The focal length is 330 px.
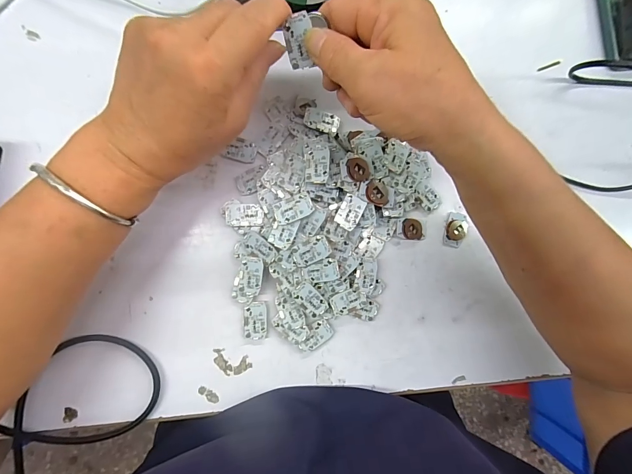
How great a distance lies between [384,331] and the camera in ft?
0.934

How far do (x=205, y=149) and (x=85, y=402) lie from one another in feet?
0.727

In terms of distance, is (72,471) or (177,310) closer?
(177,310)

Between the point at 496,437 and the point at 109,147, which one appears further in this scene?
the point at 496,437

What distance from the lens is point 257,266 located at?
0.855 feet

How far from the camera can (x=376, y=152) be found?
26.0 cm

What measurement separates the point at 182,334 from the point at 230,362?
46mm

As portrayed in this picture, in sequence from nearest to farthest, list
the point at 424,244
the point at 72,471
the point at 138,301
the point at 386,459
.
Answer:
the point at 386,459, the point at 138,301, the point at 424,244, the point at 72,471

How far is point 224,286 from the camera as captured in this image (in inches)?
10.63

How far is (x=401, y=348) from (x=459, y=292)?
2.80 inches

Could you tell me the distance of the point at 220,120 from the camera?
0.189 meters

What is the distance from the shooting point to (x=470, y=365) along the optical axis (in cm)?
29.0

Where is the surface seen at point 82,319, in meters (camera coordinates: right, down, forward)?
(-0.180, 0.063, 0.253)

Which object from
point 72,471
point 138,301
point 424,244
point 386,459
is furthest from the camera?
point 72,471

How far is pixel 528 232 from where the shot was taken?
192 mm

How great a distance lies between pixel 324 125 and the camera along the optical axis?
273 mm

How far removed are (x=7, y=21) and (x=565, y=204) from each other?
42.4 centimetres

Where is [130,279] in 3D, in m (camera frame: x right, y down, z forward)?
(-0.149, 0.034, 0.264)

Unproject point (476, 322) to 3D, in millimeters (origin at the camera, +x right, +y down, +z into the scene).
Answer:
(141, 75, 289)

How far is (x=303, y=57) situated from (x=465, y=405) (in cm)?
121.1

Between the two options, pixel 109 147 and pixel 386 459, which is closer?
pixel 109 147

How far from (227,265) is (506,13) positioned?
1.122 feet

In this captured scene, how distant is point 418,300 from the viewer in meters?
0.287
